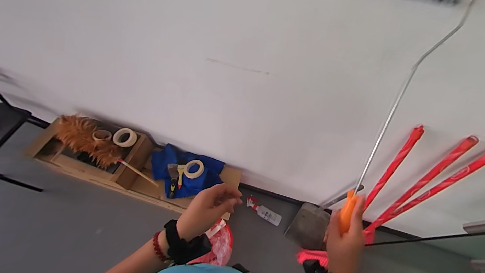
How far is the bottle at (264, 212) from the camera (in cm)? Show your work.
Opposite edges: (246, 198), (279, 223)
True size parallel to the image plane: about 29.1 cm
Size in the image = sqrt((279 - 246)^2 + (223 - 198)^2) = 41 px
Focal length: about 200 px
Depth = focal length * true size / size in the image = 200 * 29.1 / 41 = 142.0 cm
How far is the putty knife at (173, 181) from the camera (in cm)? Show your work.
Opposite edges: (172, 163), (173, 198)
True size parallel to the image plane: about 20.5 cm
Size in the image = sqrt((173 - 172)^2 + (198 - 163)^2) = 35 px
Depth = focal length * true size / size in the image = 200 * 20.5 / 35 = 117.1 cm
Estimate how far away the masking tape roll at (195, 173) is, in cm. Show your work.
Opposite edges: (183, 169), (204, 169)
True size parallel to the image plane: about 12.4 cm
Size in the image = 204 - 183 = 21 px
Depth = focal length * true size / size in the image = 200 * 12.4 / 21 = 118.1 cm
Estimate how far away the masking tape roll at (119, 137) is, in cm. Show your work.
Opposite edges: (112, 138), (137, 138)
True size parallel to the image plane: about 14.4 cm
Size in the image = 137 - 112 = 25 px
Depth = focal length * true size / size in the image = 200 * 14.4 / 25 = 115.2 cm
